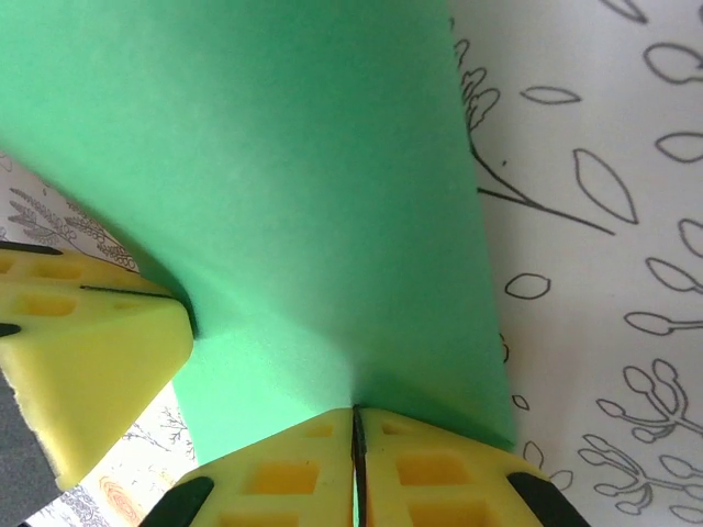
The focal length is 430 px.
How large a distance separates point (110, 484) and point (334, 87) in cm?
21.3

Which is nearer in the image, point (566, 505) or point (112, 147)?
point (566, 505)

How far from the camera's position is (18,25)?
0.09 meters

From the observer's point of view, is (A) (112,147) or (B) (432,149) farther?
(A) (112,147)

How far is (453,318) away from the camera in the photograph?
69 mm

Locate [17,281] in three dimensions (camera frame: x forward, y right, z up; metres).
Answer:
(0.090, -0.072, -0.004)

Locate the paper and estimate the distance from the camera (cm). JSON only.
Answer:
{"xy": [275, 165], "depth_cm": 7.2}

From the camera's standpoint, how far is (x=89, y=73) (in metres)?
0.09

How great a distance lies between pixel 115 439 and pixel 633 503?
97mm

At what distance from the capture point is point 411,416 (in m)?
0.08

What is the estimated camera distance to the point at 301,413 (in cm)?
10.2

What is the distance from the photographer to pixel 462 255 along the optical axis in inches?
2.54

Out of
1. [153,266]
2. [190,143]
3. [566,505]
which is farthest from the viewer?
[153,266]

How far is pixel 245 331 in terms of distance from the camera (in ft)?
0.33

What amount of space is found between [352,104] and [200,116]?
31mm

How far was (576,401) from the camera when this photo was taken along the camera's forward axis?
0.07 meters

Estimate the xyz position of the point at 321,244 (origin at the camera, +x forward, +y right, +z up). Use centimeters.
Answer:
(7.5, -0.6, 0.3)
